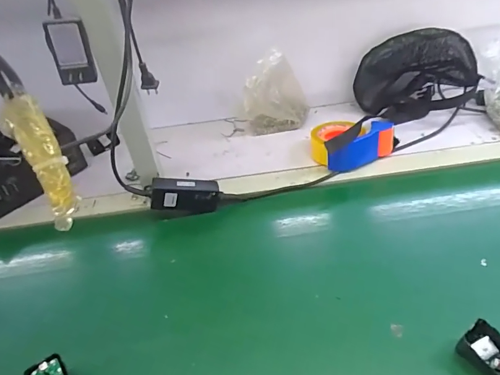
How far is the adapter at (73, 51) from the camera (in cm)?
50.4
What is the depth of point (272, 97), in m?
0.775
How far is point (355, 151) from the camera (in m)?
0.709
